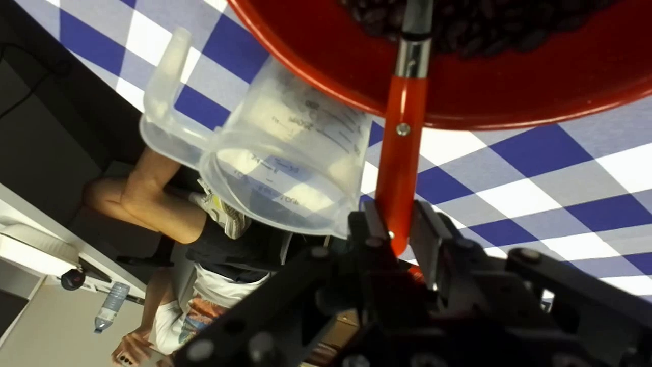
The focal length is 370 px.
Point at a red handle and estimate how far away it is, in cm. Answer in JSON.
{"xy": [406, 103], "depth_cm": 14.7}
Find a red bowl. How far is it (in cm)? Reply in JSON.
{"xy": [548, 85], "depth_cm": 14.3}
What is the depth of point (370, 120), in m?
0.212
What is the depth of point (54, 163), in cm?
218.6
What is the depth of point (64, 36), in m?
0.275
